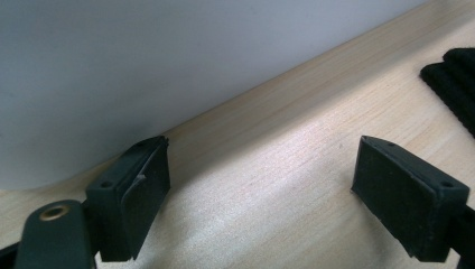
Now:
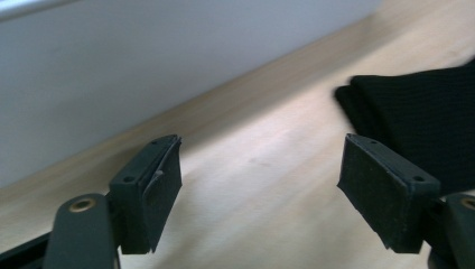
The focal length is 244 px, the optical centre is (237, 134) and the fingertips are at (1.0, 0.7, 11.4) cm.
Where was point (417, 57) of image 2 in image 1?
out of view
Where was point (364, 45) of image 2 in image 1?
[448, 21]
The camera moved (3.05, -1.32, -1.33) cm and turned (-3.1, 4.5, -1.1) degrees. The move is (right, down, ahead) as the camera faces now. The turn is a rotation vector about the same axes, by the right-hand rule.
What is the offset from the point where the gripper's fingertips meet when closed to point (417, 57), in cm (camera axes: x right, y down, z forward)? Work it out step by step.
Same point in image 1: out of view, so can't triangulate
Depth by eye ≈ 17.2 cm
Right of the camera = (x - centre x) · depth / focal length = (417 - 237) · 17.2 / 244 = 12.7 cm
Down from the camera = (y - centre y) · depth / focal length = (57 - 134) · 17.2 / 244 = -5.4 cm
From the fingertips = (right, down, depth) - fingertips = (12.7, -5.4, 17.2) - (1.0, 0.7, 11.4) = (11.7, -6.1, 5.8) cm
Between the fingers? no
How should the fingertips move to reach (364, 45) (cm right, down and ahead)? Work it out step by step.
Same point in image 1: (448, 21)
Lens distortion: small
Without the rotation = (448, 21) rotated by (3.1, -4.5, 1.1) degrees = (423, 16)
Parallax in x = 423 - 364 = 59 px
Pixels from centre = 423 - 237 = 186 px
Depth = (focal length · move right - pixels from centre · move ahead) / parallax = (244 · 3.05 - 186 · (-1.33)) / 59 = (744.2 - (-247.38)) / 59 = 991.58 / 59 = 16.8 cm
Right of the camera = (x - centre x) · depth / focal length = (364 - 237) · 16.8 / 244 = 8.7 cm
Down from the camera = (y - centre y) · depth / focal length = (45 - 134) · 16.8 / 244 = -6.1 cm
From the fingertips = (right, down, depth) - fingertips = (8.7, -6.1, 16.8) - (1.0, 0.7, 11.4) = (7.7, -6.8, 5.4) cm
Between the fingers? no
